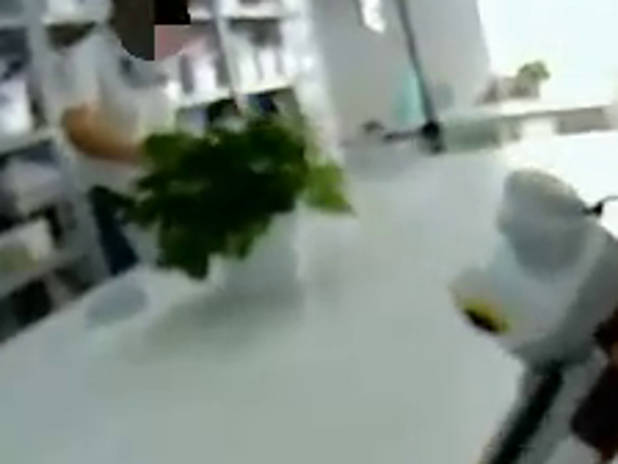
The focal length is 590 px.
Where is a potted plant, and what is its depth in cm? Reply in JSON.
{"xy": [222, 194], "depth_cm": 82.9}
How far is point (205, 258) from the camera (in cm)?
87.5
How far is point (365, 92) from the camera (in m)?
4.893
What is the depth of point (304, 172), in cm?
84.6
